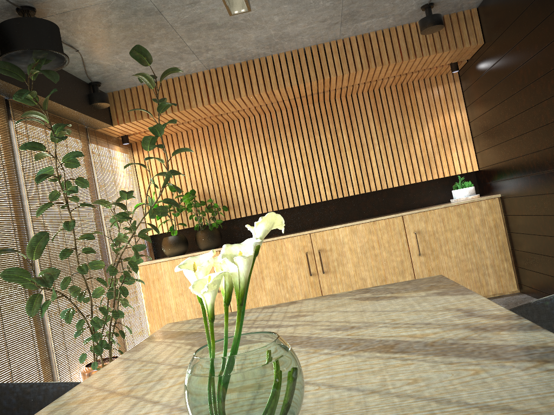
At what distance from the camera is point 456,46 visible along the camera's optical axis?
5.71 meters

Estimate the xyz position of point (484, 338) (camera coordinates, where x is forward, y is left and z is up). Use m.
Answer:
(1.61, -0.70, -0.44)

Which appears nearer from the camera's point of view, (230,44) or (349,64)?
(230,44)

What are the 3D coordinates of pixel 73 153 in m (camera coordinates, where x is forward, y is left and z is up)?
(4.09, 1.73, 0.46)

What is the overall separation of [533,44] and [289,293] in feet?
13.0

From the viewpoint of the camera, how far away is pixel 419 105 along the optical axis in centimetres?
681

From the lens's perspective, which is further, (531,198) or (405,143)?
(405,143)

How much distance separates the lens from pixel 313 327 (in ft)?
7.41

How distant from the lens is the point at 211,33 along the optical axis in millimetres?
4922

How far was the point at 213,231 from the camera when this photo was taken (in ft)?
21.9

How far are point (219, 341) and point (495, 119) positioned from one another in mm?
5485

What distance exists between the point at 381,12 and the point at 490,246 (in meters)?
3.19

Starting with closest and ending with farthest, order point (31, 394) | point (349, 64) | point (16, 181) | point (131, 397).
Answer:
1. point (131, 397)
2. point (31, 394)
3. point (16, 181)
4. point (349, 64)

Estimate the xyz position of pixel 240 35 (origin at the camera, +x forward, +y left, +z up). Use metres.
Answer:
(5.13, 0.39, 1.84)

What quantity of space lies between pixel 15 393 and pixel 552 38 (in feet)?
15.6

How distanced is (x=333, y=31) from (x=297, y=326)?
4.15 meters

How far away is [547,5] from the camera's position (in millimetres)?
4138

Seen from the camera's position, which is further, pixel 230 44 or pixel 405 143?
pixel 405 143

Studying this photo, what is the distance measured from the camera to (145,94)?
605 centimetres

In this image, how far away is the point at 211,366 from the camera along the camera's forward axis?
42.5 inches

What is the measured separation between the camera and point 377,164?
6.86 m

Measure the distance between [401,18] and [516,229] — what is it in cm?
286

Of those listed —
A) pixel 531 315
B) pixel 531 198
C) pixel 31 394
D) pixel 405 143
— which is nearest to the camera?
pixel 531 315
